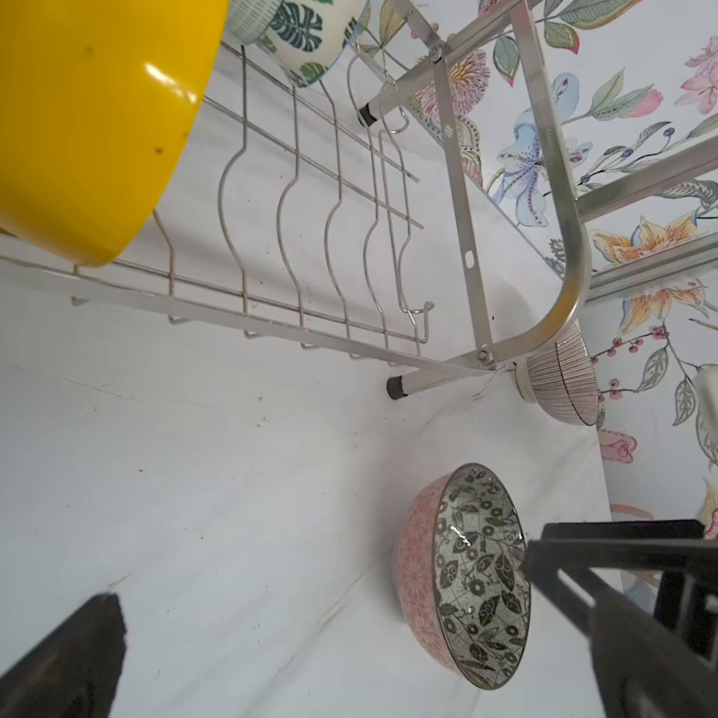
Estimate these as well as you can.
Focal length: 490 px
Relative to the gripper, the yellow bowl at (35, 40) is on the left.
To line up with the pink-patterned bowl at (460, 546), the gripper must shift right.
The approach-axis offset between the TCP and the yellow bowl at (35, 40) is 5 centimeters.
Along where the gripper points, the separation between its tips and the pink-patterned bowl at (460, 546) is 19 centimeters.
